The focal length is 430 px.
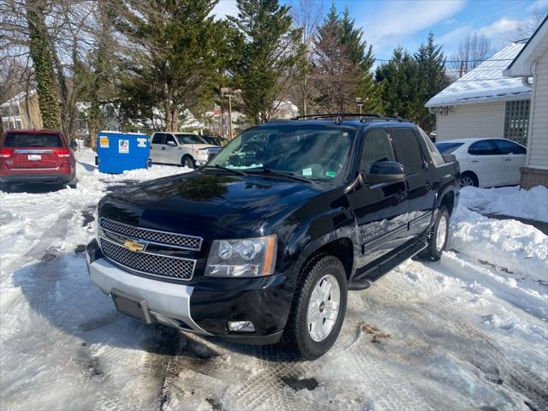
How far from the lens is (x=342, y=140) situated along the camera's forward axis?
13.1ft

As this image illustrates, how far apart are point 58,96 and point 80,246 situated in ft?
67.2

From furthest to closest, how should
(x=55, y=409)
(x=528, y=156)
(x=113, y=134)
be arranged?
(x=113, y=134), (x=528, y=156), (x=55, y=409)

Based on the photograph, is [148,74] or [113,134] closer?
[113,134]

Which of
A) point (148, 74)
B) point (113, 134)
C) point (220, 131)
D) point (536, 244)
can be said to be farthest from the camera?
point (220, 131)

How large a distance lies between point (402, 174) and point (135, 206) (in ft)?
7.43

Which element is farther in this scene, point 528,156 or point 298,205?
point 528,156

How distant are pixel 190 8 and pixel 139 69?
4.75m

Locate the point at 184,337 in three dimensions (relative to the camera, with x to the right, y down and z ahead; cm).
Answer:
(-77, 113, 365)

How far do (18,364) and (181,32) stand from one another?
2359 cm

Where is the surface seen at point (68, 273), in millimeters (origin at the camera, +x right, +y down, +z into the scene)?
(-2393, 794, 4965)

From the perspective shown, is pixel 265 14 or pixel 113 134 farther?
pixel 265 14

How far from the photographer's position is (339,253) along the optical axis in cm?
352

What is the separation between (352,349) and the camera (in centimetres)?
350

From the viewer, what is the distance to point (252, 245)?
108 inches

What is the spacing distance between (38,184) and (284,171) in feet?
38.2

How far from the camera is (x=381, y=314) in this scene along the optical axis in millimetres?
4184

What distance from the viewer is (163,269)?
291cm

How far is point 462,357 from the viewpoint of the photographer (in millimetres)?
3430

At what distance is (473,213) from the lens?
301 inches

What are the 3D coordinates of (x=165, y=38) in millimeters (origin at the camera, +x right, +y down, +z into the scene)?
(-6129, -9424, 24078)

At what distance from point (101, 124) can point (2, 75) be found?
10.1 m

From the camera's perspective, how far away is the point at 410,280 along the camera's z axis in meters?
5.11
